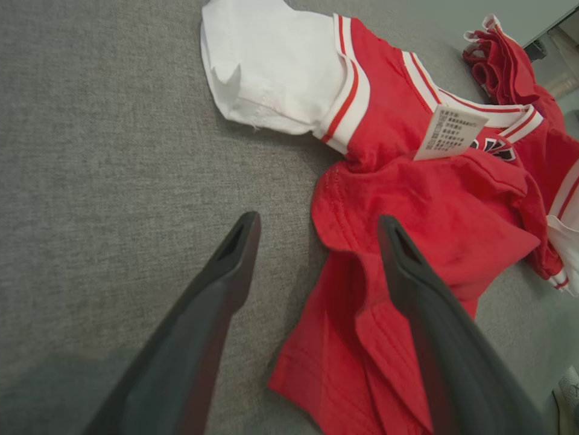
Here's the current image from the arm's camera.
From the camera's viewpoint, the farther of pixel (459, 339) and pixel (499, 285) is pixel (499, 285).
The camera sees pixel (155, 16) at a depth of 5.8 inches.
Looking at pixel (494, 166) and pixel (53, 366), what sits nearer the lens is pixel (53, 366).
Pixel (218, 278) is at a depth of 3.0 inches.
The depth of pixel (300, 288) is 5.3 inches.
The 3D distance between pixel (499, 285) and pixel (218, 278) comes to 9.1 inches.
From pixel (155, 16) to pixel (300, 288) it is 6.0 inches.
